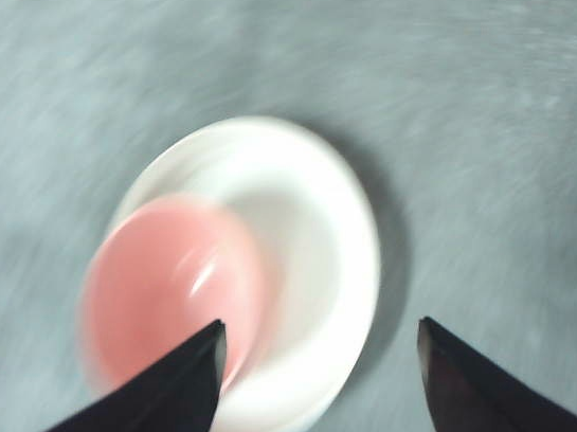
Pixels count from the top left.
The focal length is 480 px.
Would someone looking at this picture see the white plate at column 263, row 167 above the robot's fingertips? Yes.
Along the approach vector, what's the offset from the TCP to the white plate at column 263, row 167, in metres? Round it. It's 0.19 metres.
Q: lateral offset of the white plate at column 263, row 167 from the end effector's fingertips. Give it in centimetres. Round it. Just about 4 centimetres to the left.
